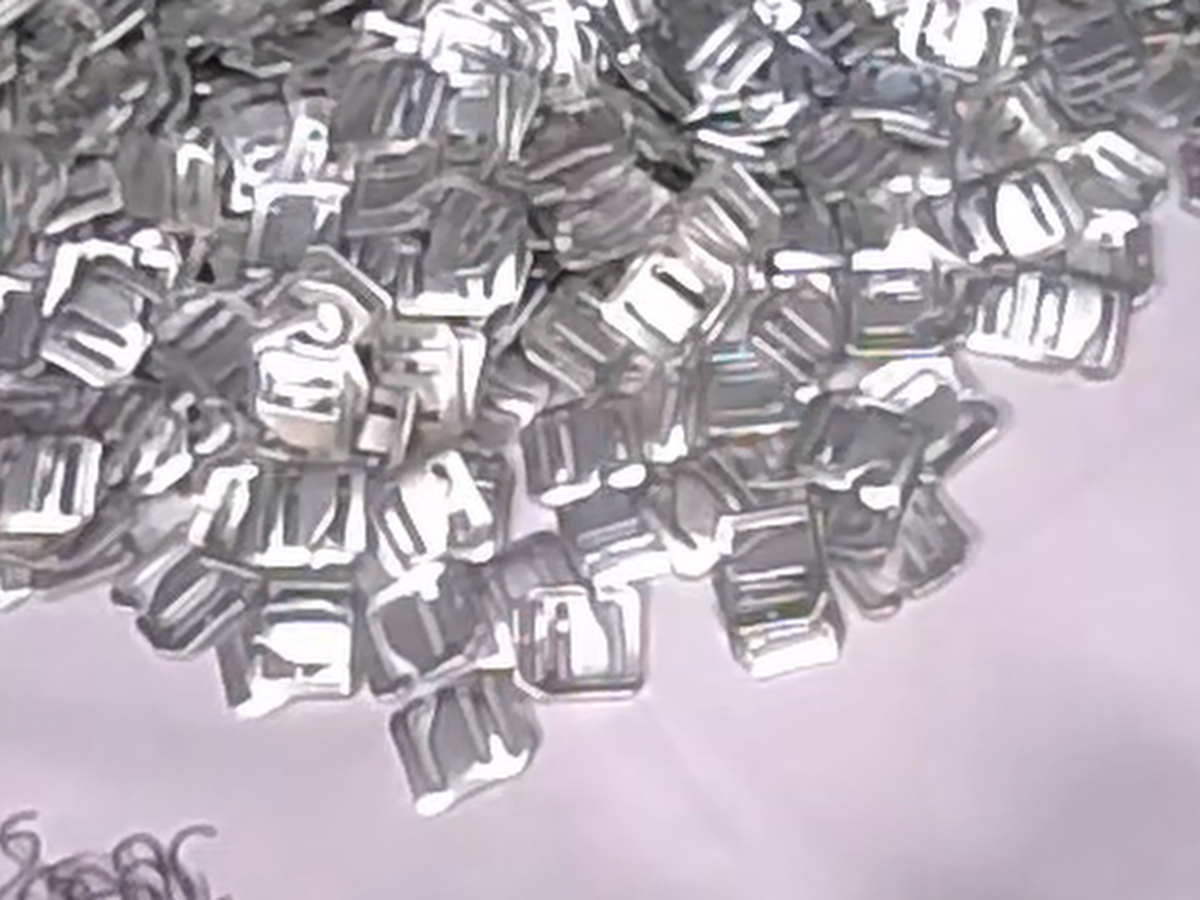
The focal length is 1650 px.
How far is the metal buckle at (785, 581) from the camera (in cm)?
44.8
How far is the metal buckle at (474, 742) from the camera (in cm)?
43.7
